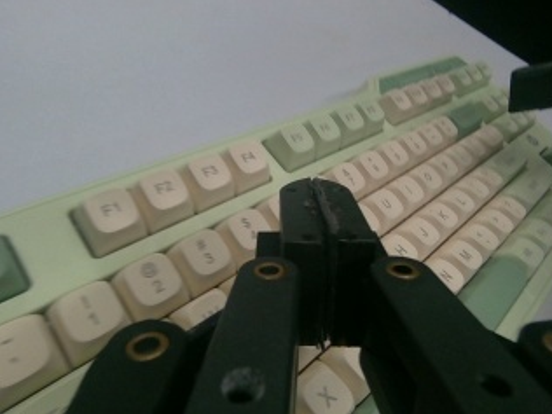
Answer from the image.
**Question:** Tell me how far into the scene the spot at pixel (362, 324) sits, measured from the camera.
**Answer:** About 82 mm.

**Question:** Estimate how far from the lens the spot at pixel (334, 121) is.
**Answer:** About 185 mm.

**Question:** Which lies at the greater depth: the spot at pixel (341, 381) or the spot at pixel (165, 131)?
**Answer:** The spot at pixel (165, 131).

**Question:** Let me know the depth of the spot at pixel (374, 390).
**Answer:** About 75 mm.

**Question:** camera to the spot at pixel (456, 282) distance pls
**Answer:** About 155 mm.

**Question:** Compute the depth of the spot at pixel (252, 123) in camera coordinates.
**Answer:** About 229 mm.

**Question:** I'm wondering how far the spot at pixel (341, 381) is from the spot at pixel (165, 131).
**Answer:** About 151 mm.

